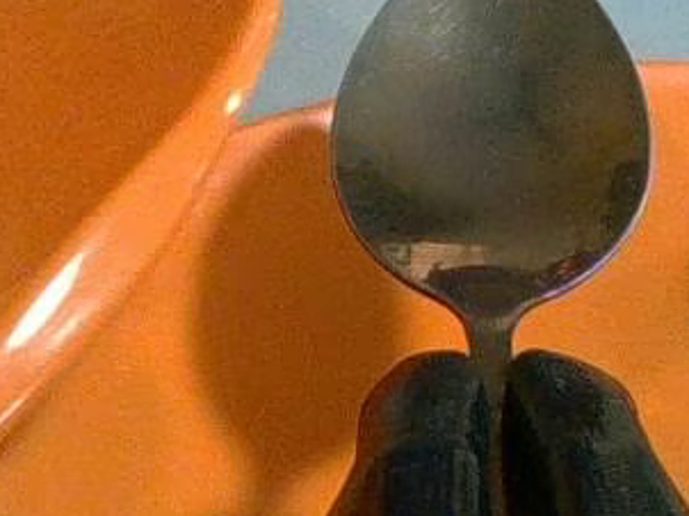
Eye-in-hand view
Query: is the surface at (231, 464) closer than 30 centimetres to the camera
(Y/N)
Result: Y
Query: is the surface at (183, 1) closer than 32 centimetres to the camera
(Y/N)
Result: Y
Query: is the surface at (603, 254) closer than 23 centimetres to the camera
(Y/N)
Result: Y
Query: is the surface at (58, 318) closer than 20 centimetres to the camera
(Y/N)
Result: Y
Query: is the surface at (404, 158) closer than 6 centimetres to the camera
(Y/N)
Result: N
